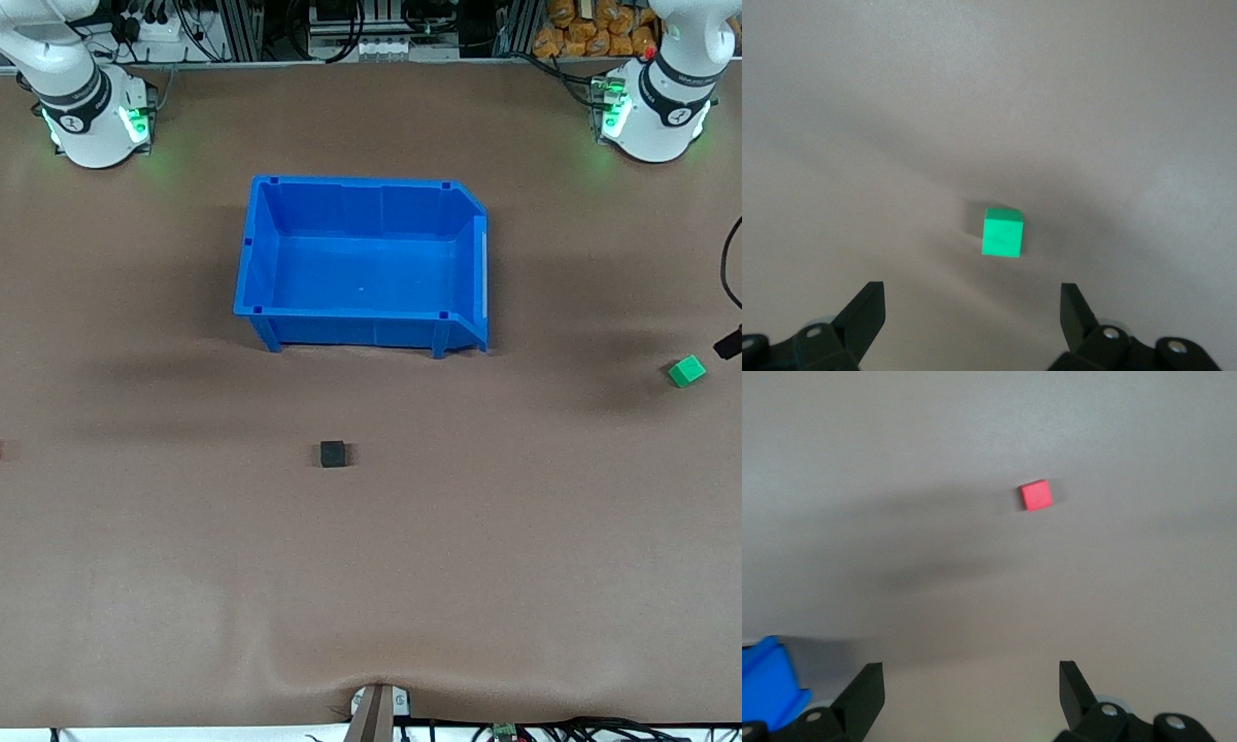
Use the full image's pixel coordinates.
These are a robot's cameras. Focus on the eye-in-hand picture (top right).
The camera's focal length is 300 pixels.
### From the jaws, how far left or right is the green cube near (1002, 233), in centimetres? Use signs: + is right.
+1.9

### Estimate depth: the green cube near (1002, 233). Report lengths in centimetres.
25.6

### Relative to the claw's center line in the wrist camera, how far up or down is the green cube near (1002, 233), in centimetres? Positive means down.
-1.6

